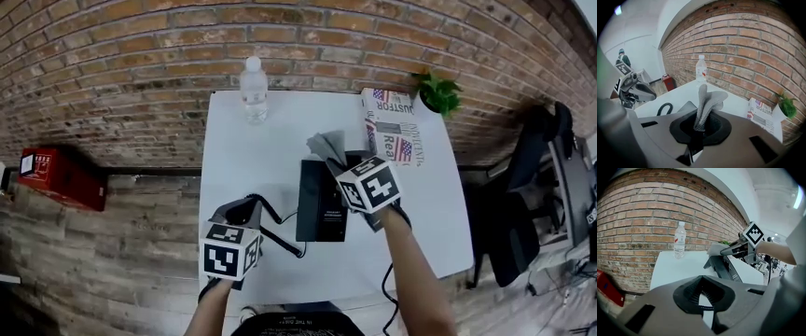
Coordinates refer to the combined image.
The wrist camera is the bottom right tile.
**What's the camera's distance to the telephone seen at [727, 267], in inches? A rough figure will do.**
The depth is 8 inches.

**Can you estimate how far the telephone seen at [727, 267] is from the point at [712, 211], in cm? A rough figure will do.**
~51 centimeters

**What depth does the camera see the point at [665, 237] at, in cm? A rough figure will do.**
I'd estimate 33 centimeters.

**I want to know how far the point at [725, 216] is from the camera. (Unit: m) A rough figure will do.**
Depth: 0.51 meters.

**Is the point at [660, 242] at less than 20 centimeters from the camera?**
No.

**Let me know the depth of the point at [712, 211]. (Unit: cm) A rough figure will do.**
About 41 centimeters from the camera.

